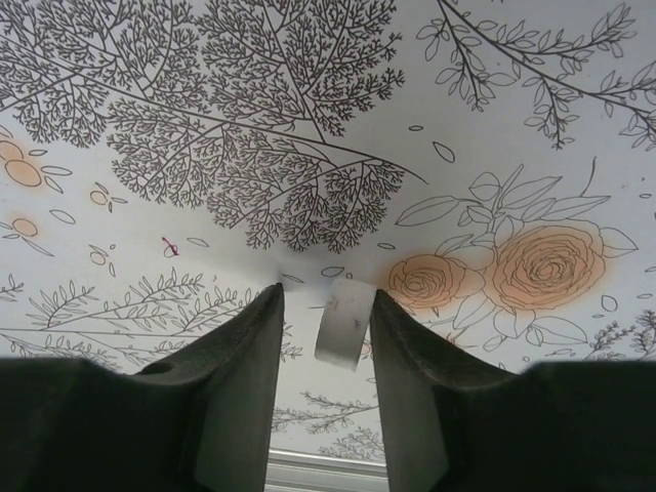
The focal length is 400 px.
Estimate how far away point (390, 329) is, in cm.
10.3
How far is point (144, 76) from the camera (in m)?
0.110
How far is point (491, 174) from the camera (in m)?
0.120
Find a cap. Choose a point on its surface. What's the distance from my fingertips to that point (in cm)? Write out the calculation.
Where the fingertips would meet: at (325, 296), depth: about 14.9 cm
Cap: at (343, 324), depth: about 13.1 cm
Forward = object depth - fingertip depth = 13.1 - 14.9 = -1.8 cm
Right of the fingertips: about 0.6 cm
Down from the fingertips: about 0.7 cm
Total distance = sqrt(forward^2 + right^2 + down^2) = sqrt((-1.8)^2 + 0.6^2 + 0.7^2) = 2.0 cm
